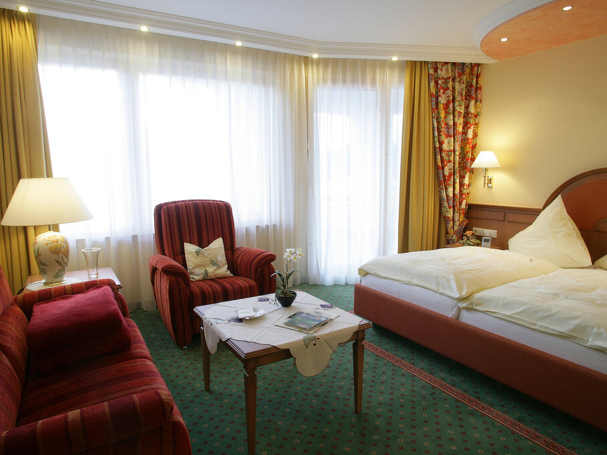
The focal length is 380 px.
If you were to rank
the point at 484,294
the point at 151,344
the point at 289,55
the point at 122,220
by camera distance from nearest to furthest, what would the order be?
the point at 484,294, the point at 151,344, the point at 122,220, the point at 289,55

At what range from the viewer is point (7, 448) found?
99 centimetres

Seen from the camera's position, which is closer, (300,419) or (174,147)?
(300,419)

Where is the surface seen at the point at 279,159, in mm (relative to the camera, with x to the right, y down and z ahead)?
(-284, -788, 4357)

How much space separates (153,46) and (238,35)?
83 cm

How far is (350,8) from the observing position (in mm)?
3289

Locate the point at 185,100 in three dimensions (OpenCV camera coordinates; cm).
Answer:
(-121, -130, 380)

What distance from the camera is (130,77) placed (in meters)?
3.52

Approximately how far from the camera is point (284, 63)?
14.1 feet

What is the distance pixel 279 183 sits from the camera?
4.37 meters

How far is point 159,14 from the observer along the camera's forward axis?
3.30 metres

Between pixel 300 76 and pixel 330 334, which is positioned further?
pixel 300 76

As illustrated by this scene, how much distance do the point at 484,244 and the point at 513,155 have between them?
1.13m

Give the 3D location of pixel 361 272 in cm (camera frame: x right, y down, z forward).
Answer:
(53, 42, 349)

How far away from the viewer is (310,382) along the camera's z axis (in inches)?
99.7

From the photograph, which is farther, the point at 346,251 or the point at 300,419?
the point at 346,251

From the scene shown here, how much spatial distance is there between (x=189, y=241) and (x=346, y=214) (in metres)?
2.02

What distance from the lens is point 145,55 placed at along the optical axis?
3.57m

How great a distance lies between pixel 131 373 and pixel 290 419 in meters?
0.94

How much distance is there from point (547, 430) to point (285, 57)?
408 centimetres

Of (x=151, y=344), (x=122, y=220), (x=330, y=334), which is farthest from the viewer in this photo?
(x=122, y=220)

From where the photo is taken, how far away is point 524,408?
227cm

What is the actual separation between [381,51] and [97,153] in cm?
319
